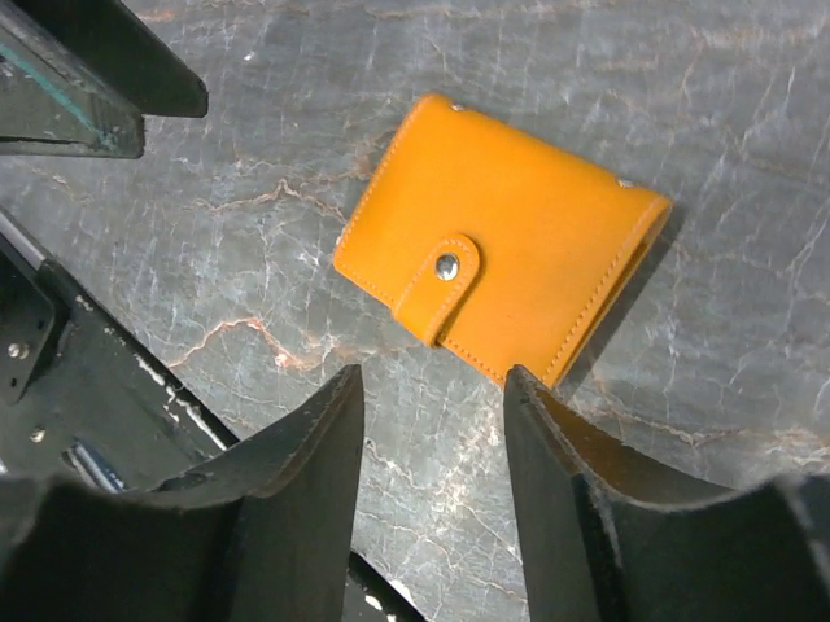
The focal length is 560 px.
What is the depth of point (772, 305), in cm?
16.6
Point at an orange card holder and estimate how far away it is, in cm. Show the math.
Position in the image: (497, 239)
Edge pixels: (439, 346), (548, 145)
Apparent size = sqrt((548 - 439)^2 + (346 - 145)^2) = 229 px
Real size: about 7.9 cm
Depth = focal length * real size / apparent size = 560 * 7.9 / 229 = 19.3 cm
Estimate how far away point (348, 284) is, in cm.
24.0
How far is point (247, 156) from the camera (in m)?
0.28
